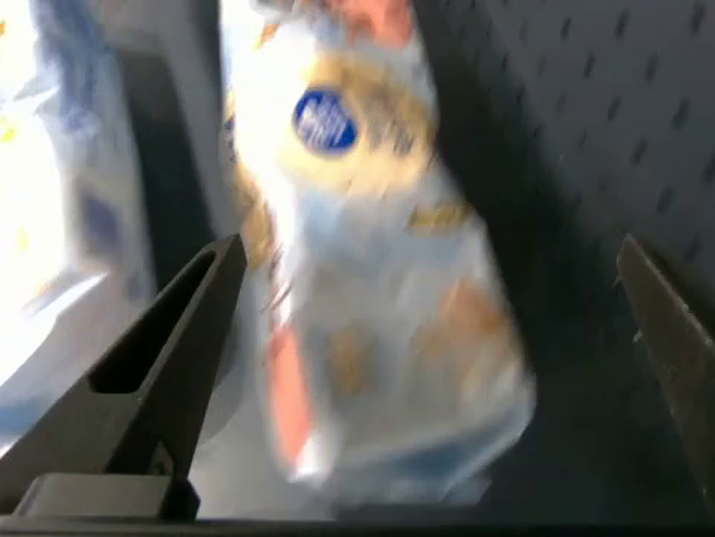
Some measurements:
If you measured from the camera, would pixel (x=568, y=504) or the pack at (x=362, y=255) be closer? pack at (x=362, y=255)
What's the additional depth of pixel (x=632, y=440) compared with pixel (x=708, y=188)? (in meters) Just the number. 0.041
Please compute the straight-line distance between pixel (x=11, y=29) and the pack at (x=362, y=255). (in meters) Just the number. 0.137
how far away is pixel (x=395, y=99) from the camera in this shot
(in meters) Just the number. 0.177
How far from the camera would you say pixel (x=604, y=360) is? (in meters) Just the number. 0.262
What depth would a depth sensor at the camera report for pixel (x=29, y=105)? (in meters) Just the number. 0.156
Could you work out the distance between pixel (x=29, y=105) and pixel (x=568, y=504)? (in meters) Just the number. 0.279
